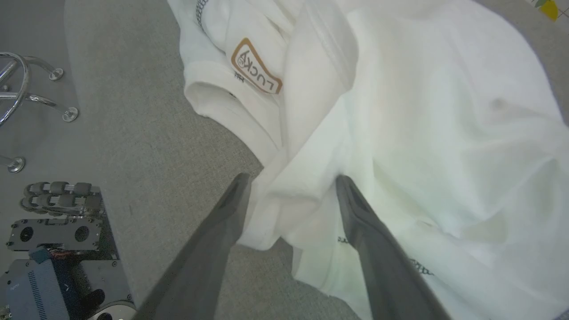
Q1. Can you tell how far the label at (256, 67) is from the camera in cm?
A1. about 16.6 cm

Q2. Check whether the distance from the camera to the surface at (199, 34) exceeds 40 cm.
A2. no

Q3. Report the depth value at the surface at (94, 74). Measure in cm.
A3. about 18.4 cm

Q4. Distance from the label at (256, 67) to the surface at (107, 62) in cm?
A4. about 13.5 cm

